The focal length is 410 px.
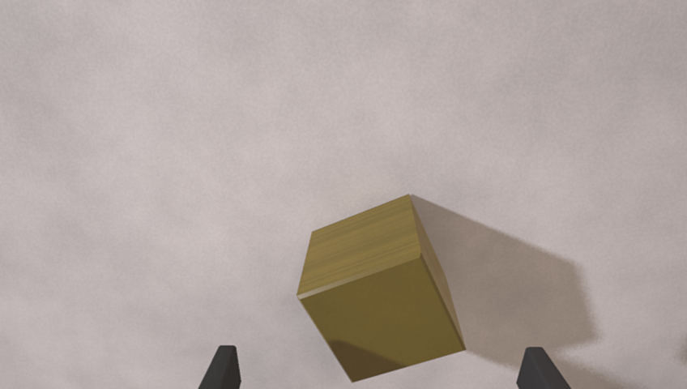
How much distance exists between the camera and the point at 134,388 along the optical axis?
0.630ft

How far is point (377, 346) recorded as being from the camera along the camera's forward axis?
0.400 feet

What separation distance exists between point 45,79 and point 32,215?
5.4 cm

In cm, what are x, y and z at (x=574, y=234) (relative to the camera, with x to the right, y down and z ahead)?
(8.2, 1.4, 14.5)

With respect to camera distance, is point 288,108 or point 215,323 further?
point 215,323

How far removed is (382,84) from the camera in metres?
0.126

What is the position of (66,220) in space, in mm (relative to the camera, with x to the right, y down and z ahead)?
(-104, 10, 154)

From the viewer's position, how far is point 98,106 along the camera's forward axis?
0.134 m

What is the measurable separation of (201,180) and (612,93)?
135 millimetres

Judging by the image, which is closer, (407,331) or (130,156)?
(407,331)

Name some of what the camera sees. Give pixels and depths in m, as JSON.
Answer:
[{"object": "block", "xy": [379, 292], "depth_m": 0.113}]

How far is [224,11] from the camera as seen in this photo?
120mm

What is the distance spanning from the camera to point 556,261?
0.150m

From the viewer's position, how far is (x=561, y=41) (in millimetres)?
118

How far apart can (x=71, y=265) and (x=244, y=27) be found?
118 millimetres

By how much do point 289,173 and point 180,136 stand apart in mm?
38

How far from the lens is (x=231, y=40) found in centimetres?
12.3

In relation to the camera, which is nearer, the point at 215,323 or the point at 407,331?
the point at 407,331
